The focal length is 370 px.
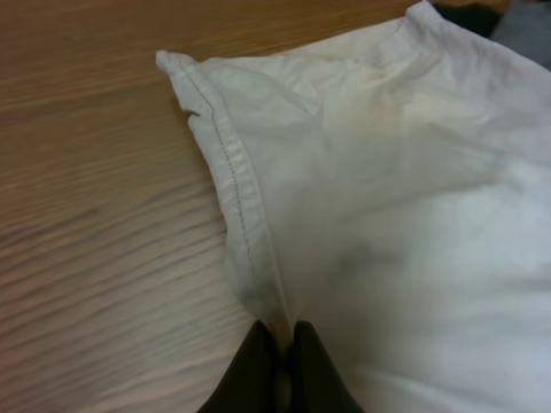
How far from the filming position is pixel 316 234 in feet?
0.833

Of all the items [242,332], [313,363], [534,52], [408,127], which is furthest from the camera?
[534,52]

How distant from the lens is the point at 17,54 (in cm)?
29.0

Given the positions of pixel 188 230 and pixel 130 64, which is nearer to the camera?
pixel 188 230

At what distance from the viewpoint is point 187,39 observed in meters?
0.307

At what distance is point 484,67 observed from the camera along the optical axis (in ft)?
0.961

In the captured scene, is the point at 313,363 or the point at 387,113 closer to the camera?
the point at 313,363

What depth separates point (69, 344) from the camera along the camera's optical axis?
0.239 meters

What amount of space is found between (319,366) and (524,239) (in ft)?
0.822

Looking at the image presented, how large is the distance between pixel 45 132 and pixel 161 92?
8.9cm

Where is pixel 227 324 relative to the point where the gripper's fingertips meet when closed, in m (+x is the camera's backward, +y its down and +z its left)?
(-0.155, 0.044, 0.033)

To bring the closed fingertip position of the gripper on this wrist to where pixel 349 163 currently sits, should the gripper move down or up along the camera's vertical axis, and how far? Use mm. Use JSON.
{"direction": "up", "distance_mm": 66}

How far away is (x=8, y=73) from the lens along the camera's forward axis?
0.285 meters

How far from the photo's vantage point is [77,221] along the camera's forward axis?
0.260 m

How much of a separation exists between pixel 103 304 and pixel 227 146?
0.133 meters

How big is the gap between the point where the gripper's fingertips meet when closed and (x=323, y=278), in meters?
0.156

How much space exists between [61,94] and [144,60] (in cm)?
6.8

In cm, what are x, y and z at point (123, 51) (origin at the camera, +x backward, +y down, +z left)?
(-29.9, -12.5, 12.2)

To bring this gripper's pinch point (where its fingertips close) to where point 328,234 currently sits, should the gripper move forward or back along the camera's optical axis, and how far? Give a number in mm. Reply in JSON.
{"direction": "forward", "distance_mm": 159}

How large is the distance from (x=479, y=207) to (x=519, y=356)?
0.101m

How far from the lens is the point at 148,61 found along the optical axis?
0.980 feet

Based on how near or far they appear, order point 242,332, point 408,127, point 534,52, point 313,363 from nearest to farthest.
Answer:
point 313,363, point 242,332, point 408,127, point 534,52

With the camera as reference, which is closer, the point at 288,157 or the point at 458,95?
the point at 288,157

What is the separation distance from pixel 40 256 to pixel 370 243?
223 mm

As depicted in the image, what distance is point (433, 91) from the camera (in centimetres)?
29.0

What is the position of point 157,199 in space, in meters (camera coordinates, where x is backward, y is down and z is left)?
(-0.269, -0.005, 0.085)

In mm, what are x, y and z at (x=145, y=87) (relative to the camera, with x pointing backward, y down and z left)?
(-292, -93, 102)
